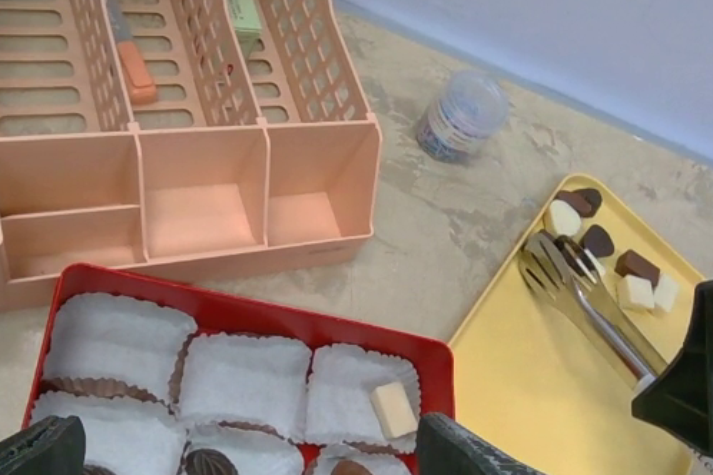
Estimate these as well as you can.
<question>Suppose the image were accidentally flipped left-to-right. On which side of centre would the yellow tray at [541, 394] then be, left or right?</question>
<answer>left</answer>
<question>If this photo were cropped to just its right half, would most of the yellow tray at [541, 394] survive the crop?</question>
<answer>yes</answer>
